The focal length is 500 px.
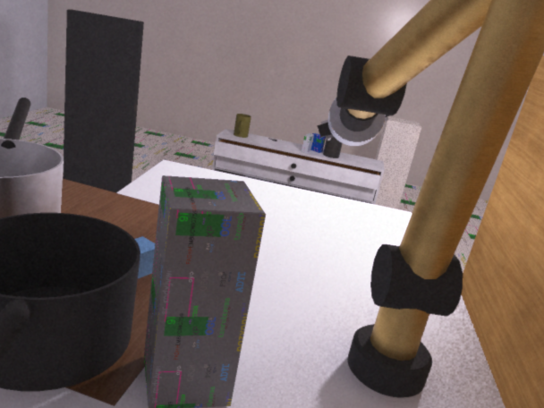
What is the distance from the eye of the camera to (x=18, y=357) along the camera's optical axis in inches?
15.89

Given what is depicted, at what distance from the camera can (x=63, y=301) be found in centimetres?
39.5

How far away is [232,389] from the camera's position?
44.2 centimetres

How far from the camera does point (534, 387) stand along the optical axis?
0.680m

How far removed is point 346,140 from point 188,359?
44.9 cm

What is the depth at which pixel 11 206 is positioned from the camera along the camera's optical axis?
2.016 ft

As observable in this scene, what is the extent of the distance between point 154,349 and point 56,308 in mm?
86

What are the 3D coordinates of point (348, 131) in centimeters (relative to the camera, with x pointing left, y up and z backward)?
(-11.4, 10.8, -75.7)

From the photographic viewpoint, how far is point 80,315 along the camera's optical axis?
1.345 ft

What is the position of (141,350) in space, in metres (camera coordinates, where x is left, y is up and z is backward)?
(0.131, -0.147, -0.496)

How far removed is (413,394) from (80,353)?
32.2 cm

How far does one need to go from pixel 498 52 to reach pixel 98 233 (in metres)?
0.416

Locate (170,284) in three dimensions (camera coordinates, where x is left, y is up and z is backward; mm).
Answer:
(79, -63, -383)

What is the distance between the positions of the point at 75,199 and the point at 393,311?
21.67 inches

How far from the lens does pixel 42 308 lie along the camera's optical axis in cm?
39.0

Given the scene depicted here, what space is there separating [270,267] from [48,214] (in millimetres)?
312

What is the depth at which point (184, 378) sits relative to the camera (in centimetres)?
42.3

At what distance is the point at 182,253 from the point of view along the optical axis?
37.5cm
